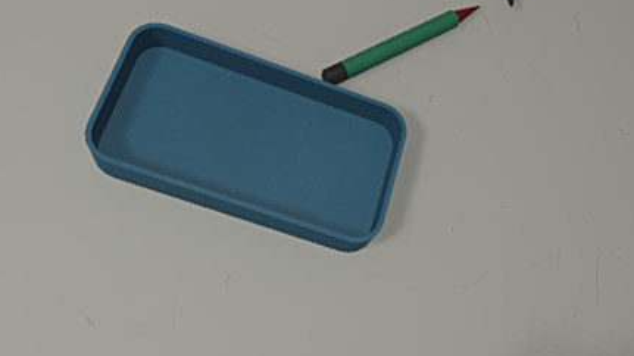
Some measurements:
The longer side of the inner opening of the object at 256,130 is 109 mm.
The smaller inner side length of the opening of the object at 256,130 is 57 mm.
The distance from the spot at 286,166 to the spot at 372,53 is 64 mm.
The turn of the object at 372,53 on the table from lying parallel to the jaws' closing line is 35 degrees.
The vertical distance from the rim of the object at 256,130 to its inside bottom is 13 mm.
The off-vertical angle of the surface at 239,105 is 90 degrees.
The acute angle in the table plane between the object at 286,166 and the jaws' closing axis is 14 degrees.
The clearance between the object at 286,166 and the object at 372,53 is 6 mm.
